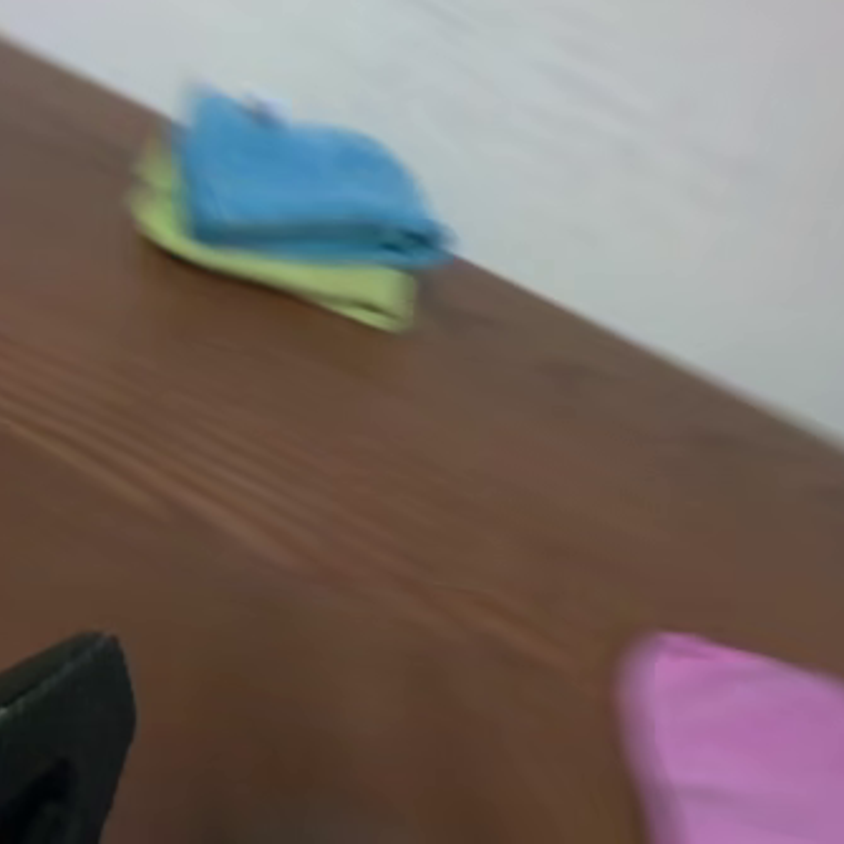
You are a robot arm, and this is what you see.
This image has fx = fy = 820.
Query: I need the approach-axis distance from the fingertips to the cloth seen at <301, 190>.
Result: 393 millimeters.
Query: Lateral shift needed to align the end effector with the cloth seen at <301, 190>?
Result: Left 114 millimeters.
